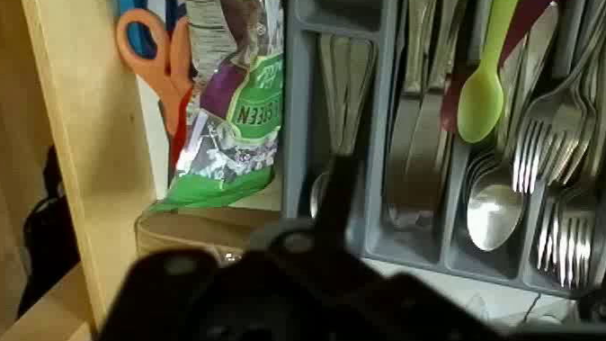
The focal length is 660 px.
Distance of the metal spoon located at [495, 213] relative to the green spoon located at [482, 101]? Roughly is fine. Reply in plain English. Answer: I get 87mm.
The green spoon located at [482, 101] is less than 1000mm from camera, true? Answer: yes
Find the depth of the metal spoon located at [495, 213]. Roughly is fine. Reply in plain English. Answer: The metal spoon located at [495, 213] sits about 482mm away.
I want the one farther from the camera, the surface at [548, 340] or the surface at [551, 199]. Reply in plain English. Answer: The surface at [551, 199] is further away.
